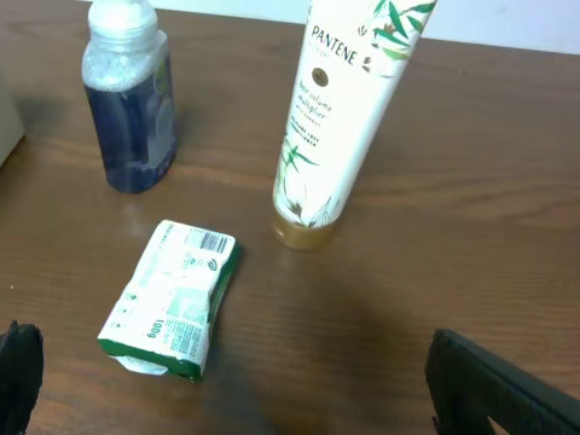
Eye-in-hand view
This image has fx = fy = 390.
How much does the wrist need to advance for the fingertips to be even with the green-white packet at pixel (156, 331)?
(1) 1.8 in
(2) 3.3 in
(2) 3.3 in

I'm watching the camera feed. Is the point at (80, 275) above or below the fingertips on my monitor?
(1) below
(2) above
(2) above

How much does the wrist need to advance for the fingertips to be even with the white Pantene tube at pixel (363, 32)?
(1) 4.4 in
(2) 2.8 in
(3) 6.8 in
(1) 4.4 in

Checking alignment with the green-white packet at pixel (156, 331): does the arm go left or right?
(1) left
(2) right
(1) left

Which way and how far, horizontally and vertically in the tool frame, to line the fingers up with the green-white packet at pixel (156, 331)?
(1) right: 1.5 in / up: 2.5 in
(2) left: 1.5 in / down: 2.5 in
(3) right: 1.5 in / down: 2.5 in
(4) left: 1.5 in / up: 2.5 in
(2) left: 1.5 in / down: 2.5 in

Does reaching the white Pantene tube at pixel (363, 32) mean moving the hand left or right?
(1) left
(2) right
(2) right

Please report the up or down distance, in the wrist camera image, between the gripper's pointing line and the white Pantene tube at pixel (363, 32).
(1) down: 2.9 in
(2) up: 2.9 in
(2) up: 2.9 in

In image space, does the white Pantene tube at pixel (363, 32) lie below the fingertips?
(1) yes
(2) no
(2) no

